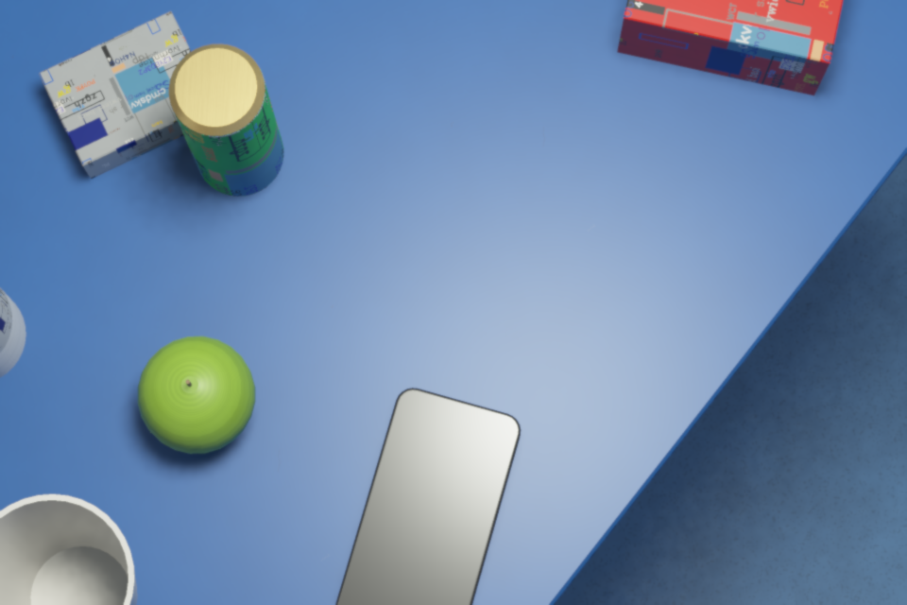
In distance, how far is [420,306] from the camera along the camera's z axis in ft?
4.396

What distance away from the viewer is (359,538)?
1.302m

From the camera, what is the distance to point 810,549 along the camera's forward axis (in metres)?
2.043

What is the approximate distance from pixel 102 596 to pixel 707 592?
85.8cm

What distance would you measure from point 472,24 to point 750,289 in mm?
235

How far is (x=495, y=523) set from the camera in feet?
4.284

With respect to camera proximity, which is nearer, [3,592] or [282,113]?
[3,592]

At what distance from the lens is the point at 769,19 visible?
1310 mm

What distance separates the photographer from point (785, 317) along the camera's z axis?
82.27 inches

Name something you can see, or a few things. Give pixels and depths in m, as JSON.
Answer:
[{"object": "box", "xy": [119, 95], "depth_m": 1.338}]

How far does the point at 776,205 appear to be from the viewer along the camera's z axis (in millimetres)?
1351

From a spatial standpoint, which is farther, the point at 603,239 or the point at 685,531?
the point at 685,531

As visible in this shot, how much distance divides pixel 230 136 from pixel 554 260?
0.736ft

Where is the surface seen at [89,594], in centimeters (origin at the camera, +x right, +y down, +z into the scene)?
(-21.1, 16.9, 130.1)

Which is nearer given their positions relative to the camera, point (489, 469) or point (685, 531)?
point (489, 469)

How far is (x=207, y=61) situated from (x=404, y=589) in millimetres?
322

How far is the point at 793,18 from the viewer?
131.0cm

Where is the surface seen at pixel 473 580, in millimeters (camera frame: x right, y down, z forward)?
(12, 161, 1296)
